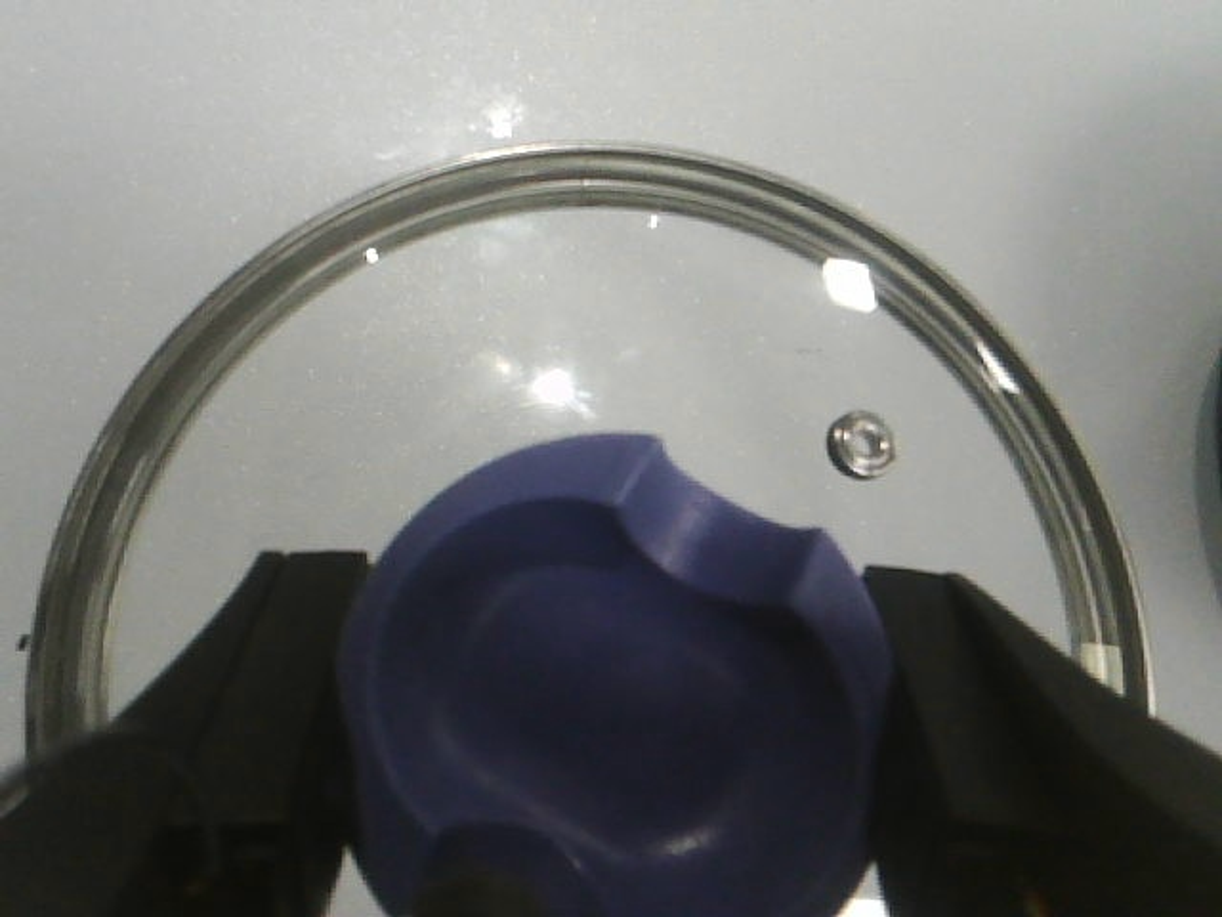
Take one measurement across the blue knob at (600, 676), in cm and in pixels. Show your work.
Real span ≈ 5.3 cm
Edges: (340, 676), (888, 676)
Span in the image = 888 − 340 = 548 px
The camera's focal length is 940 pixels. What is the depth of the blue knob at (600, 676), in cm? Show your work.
Depth = focal length × real span / span in the image = 940 × 5.3 / 548 = 9.1 cm
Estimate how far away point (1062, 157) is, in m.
0.253
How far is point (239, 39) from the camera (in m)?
0.240
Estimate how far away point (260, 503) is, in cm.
21.6
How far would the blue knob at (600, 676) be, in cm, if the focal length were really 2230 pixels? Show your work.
Depth = focal length × real span / span in the image = 2230 × 5.3 / 548 = 21.6 cm
